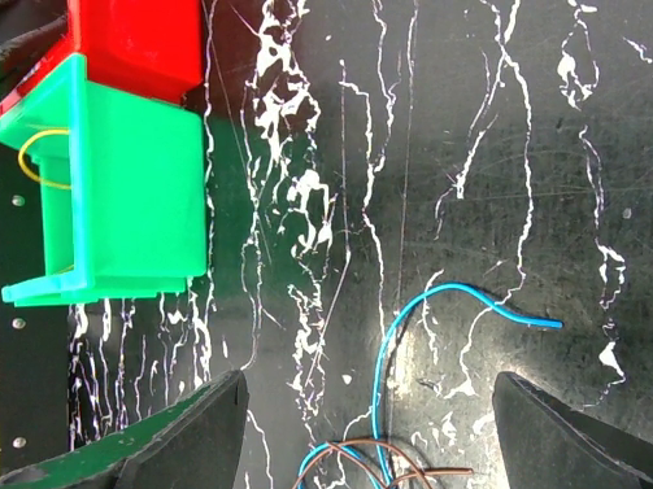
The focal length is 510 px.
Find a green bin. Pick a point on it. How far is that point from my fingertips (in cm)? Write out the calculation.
Where the fingertips would meet: at (369, 383), depth ≈ 14.9 cm
Green bin: at (126, 230), depth ≈ 27.8 cm
Forward = object depth - fingertip depth = 27.8 - 14.9 = 12.9 cm
Right of the fingertips ≈ -13.5 cm
Down from the fingertips ≈ -6.7 cm
Straight-line distance = √(forward² + right² + down²) = √(12.9² + (-13.5)² + (-6.7)²) = 19.8 cm
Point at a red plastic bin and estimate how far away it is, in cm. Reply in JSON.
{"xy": [140, 46], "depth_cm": 28.6}
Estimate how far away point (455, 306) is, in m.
0.212
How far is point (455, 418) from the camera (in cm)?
21.4
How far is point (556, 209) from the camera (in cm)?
18.4
